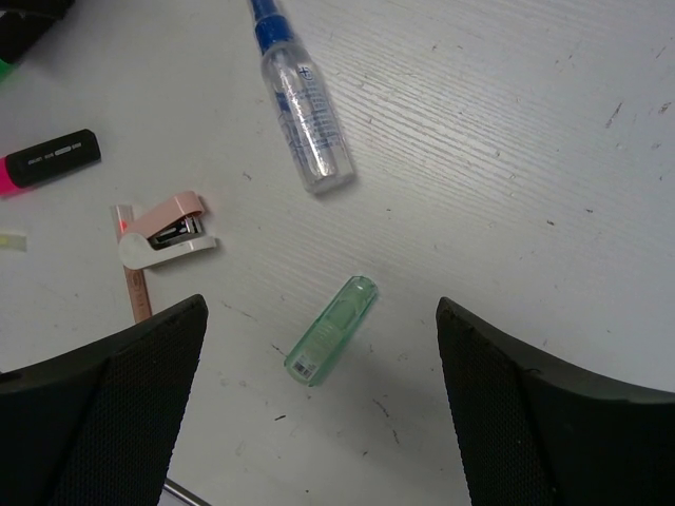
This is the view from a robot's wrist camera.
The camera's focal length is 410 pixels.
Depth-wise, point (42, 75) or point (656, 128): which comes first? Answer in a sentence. Of point (42, 75) and point (656, 128), the lower depth value goes to point (656, 128).
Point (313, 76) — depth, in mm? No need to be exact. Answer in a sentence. Measured from the camera, point (313, 76) is 250 millimeters away.
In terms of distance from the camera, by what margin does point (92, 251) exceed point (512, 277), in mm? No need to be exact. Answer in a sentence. The additional distance from the camera to point (92, 251), beyond point (512, 277), is 70 millimeters.
